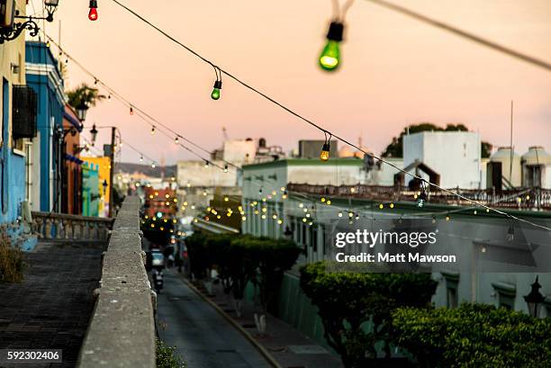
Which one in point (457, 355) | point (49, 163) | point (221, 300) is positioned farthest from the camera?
point (221, 300)

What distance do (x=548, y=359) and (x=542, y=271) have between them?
21.2 ft

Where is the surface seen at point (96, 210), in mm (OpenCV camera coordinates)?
(-13640, 2061, 63219)

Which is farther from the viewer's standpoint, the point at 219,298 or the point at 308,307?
the point at 219,298

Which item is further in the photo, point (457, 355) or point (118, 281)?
point (457, 355)

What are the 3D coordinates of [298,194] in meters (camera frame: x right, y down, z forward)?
(1.41, 0.66, 50.78)

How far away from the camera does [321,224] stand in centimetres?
4450

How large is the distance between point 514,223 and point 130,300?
754 inches

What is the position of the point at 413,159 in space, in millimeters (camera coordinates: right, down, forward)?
(9406, -1654, 56375)

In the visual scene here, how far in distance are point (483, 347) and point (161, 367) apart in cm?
1203

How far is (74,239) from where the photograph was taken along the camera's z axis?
2417 centimetres

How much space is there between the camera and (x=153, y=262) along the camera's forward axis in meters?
72.5

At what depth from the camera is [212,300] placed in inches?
2336

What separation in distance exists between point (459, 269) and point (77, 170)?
2777 centimetres

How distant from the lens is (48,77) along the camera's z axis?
31.5m

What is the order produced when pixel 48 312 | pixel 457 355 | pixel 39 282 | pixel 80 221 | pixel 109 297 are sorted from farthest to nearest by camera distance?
pixel 80 221 > pixel 457 355 > pixel 39 282 > pixel 48 312 > pixel 109 297

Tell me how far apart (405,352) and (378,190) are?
994 centimetres

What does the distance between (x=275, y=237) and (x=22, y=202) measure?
114 ft

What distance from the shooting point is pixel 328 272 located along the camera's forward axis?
30609mm

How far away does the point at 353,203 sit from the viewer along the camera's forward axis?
40.5 metres

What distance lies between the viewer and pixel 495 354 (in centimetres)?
1848

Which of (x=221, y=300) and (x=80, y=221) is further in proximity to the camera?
(x=221, y=300)

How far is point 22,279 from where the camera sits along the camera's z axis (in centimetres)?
1479
